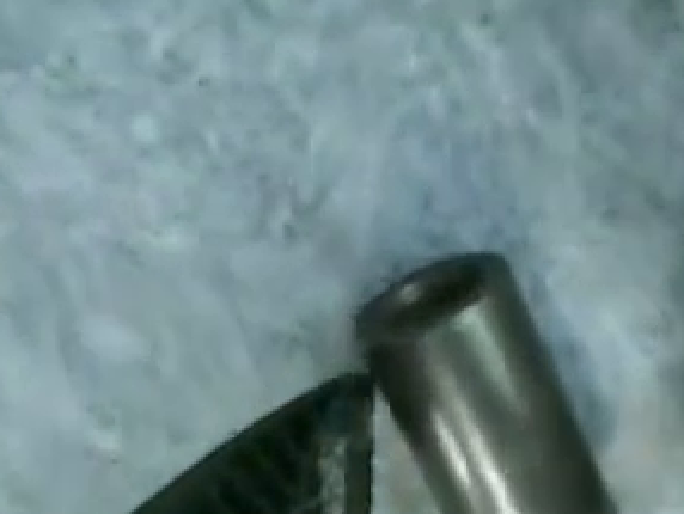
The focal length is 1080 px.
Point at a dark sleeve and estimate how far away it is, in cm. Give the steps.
Position in the image: (489, 424)
Endpoints: (419, 464), (568, 397)
Span in the image = sqrt((568 - 419)^2 + (464 - 397)^2) = 163 px
True span: about 1.7 cm
Depth = focal length * true span / span in the image = 1080 * 1.7 / 163 = 11.3 cm
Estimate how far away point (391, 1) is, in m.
0.11
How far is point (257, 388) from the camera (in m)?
0.12
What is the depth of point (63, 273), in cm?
11.8
